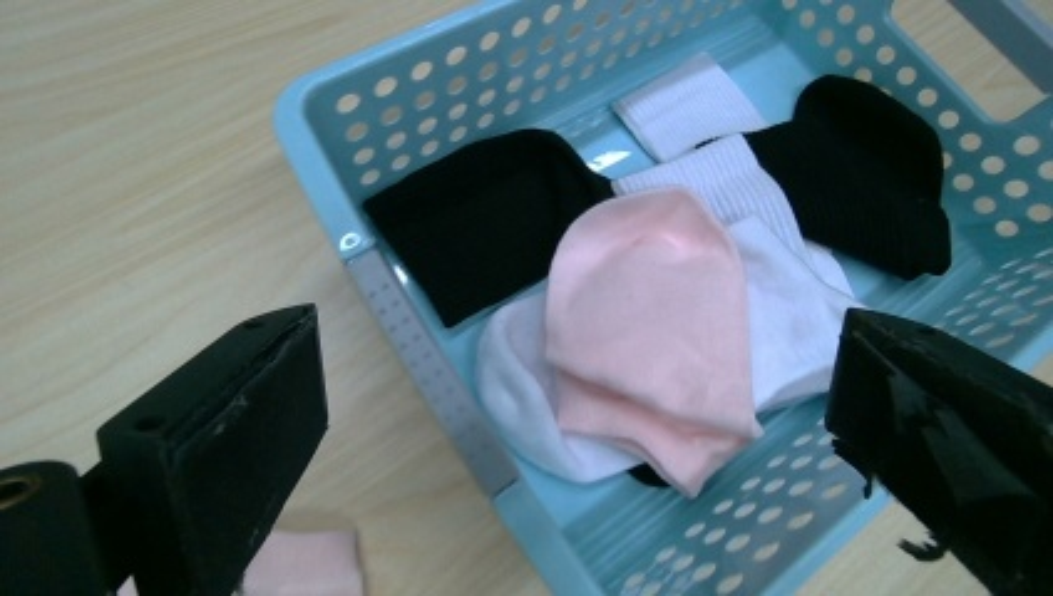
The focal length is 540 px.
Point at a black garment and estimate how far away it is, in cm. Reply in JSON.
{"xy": [473, 219], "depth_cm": 24.7}
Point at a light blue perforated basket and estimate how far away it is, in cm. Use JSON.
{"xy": [517, 65], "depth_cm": 23.1}
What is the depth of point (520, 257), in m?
0.245
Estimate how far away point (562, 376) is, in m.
0.217
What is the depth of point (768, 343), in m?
0.231
